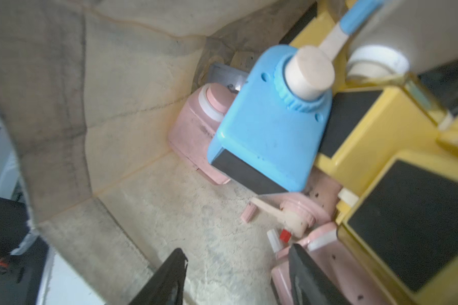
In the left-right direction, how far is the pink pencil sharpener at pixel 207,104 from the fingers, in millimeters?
Measured sideways from the fingers, the position of the pink pencil sharpener at pixel 207,104 is 14 mm to the left.
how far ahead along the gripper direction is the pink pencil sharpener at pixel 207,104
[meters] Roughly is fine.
The axial distance from the jaws to the pink pencil sharpener at pixel 207,104 is 0.09 m.
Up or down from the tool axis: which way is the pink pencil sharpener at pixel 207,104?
To aim directly at the pink pencil sharpener at pixel 207,104, the end effector must shift, in its own frame, up.
